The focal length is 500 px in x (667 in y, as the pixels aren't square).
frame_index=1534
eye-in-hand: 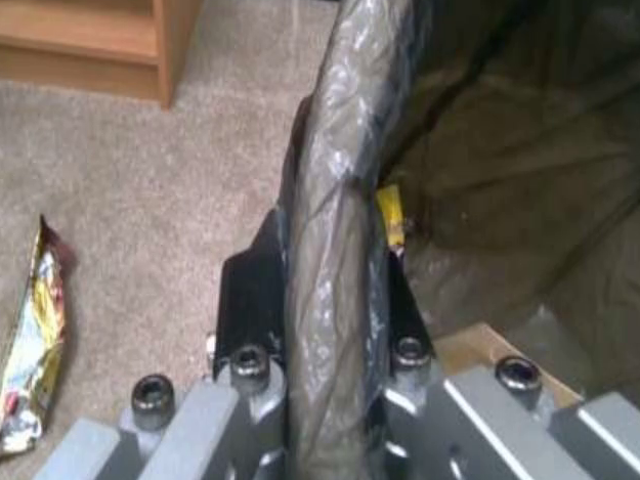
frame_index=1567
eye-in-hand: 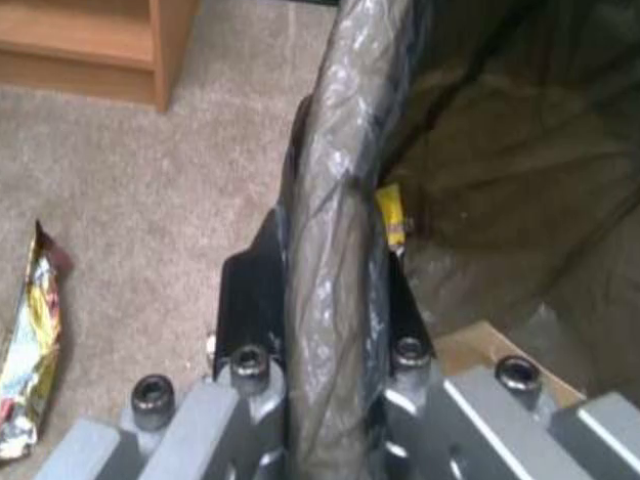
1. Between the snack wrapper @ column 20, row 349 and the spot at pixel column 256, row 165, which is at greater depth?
the spot at pixel column 256, row 165
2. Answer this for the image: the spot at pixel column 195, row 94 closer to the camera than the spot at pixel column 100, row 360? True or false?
false
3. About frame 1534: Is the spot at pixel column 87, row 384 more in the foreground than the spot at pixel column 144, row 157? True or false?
true
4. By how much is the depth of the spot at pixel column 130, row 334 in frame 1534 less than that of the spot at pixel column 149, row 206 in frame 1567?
12.0 cm
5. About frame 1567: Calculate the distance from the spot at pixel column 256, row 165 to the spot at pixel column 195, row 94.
16.4 cm
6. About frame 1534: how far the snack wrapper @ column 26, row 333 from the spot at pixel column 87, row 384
8.5 cm
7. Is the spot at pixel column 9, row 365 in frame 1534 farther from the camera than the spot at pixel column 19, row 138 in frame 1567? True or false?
false
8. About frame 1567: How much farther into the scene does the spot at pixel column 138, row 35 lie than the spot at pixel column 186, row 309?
18.6 cm
